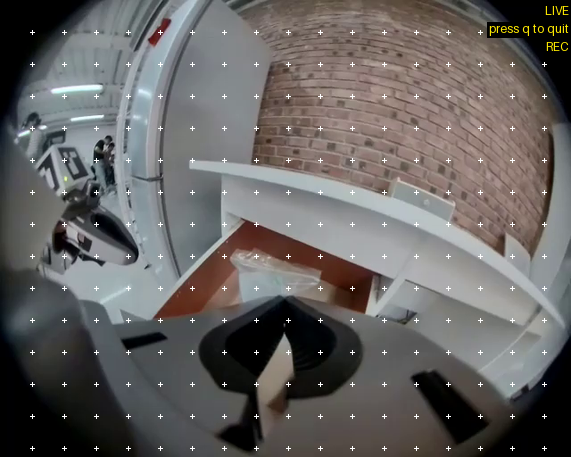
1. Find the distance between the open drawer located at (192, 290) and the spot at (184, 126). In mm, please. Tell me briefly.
I'd say 513mm.
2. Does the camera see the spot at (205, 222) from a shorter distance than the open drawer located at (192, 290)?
no
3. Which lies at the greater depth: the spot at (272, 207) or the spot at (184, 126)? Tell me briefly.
My answer is the spot at (184, 126).
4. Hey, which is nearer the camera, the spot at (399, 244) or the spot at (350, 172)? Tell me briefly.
The spot at (399, 244) sits closer.
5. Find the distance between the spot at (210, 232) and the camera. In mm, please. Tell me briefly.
I'd estimate 628mm.
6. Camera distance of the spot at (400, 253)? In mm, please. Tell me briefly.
I'd estimate 133mm.
